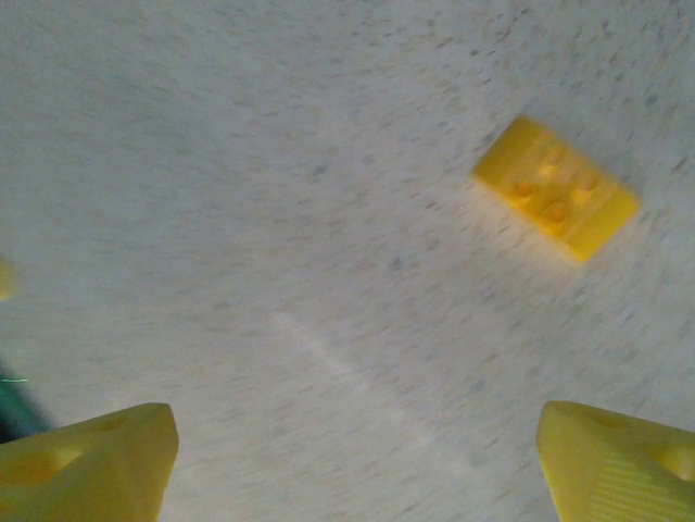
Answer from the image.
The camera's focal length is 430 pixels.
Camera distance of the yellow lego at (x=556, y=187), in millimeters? Its depth is about 169 millimeters.
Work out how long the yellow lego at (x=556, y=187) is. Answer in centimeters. That's around 6.2 centimeters.
